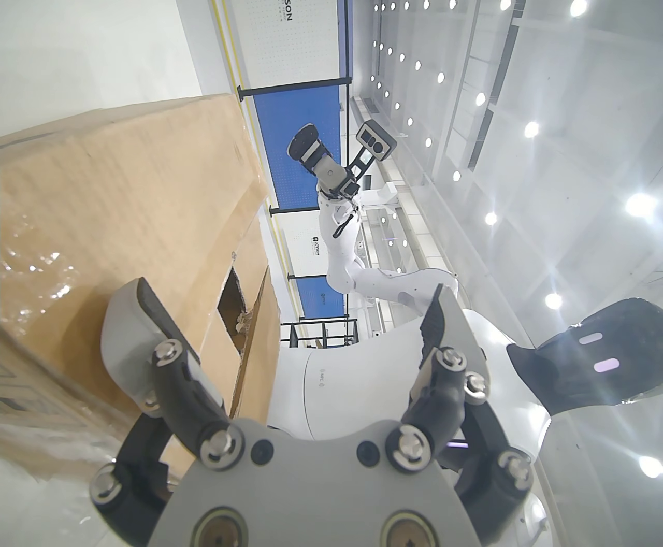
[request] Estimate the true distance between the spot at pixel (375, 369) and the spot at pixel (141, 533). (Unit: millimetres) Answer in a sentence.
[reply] The real-world distance between the spot at pixel (375, 369) and the spot at pixel (141, 533) is approximately 498 millimetres.
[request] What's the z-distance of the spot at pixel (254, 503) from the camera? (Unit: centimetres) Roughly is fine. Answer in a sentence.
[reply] The camera sees the spot at pixel (254, 503) at a depth of 5 centimetres.
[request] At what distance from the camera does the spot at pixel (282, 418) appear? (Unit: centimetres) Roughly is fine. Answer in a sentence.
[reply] Relative to the camera, the spot at pixel (282, 418) sits at a depth of 49 centimetres.
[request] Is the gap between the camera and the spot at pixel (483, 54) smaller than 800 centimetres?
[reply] yes
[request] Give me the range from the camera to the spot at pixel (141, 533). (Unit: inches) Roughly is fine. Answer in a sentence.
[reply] Looking through the camera, the spot at pixel (141, 533) is about 2 inches away.
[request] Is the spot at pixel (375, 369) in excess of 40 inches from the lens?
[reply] no
